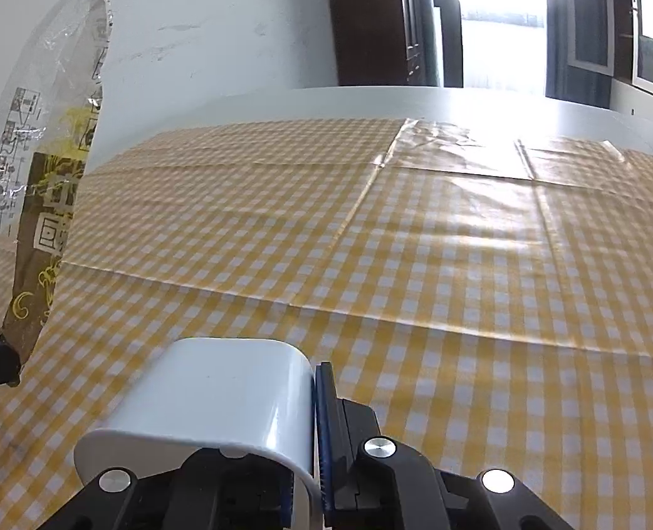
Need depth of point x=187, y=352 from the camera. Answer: 11.4 cm
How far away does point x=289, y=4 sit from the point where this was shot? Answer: 158.9 cm
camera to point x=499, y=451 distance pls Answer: 16.3 cm
